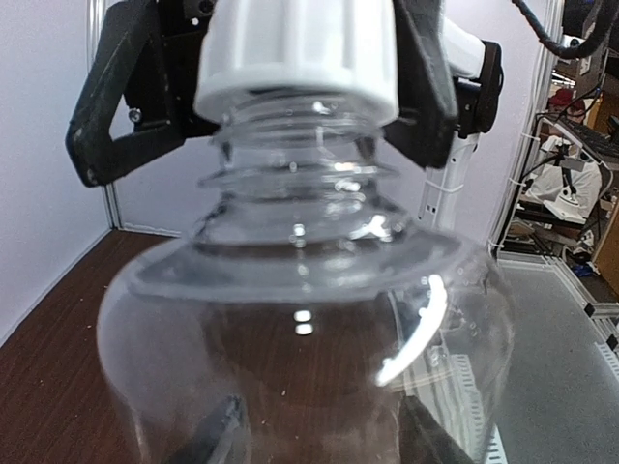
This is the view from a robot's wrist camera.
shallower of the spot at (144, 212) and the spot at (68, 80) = the spot at (68, 80)
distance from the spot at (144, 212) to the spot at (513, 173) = 927 millimeters
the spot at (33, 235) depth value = 491 millimeters
